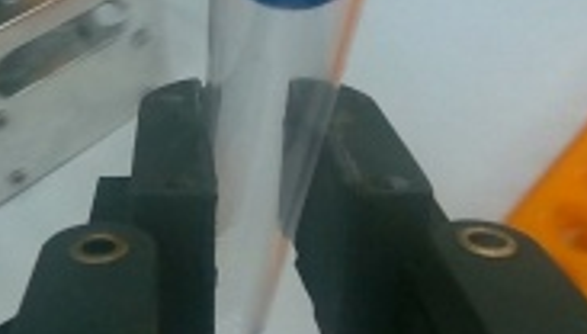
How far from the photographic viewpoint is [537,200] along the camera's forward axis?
0.695 ft

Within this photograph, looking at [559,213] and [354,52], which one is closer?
[559,213]

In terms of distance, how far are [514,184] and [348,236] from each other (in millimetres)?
217

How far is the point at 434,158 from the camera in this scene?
0.29m

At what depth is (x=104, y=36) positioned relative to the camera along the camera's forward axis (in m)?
0.28

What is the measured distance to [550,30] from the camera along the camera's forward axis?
0.35m

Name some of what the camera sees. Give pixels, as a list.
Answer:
- clear tube (277,85)

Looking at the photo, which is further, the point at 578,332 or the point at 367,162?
the point at 367,162

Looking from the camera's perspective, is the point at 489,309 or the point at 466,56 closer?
the point at 489,309

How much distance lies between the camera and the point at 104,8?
27.4 centimetres

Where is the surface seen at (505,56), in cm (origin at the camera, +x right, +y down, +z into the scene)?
(9.7, -5.2, 34.0)

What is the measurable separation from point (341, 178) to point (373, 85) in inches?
9.73

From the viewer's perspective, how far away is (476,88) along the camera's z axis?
324 mm

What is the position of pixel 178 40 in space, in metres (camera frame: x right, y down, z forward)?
(-0.059, -0.064, 0.349)

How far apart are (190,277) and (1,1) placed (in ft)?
0.67

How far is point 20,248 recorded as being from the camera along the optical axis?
0.844 ft

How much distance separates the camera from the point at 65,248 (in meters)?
0.07

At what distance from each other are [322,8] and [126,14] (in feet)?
0.76
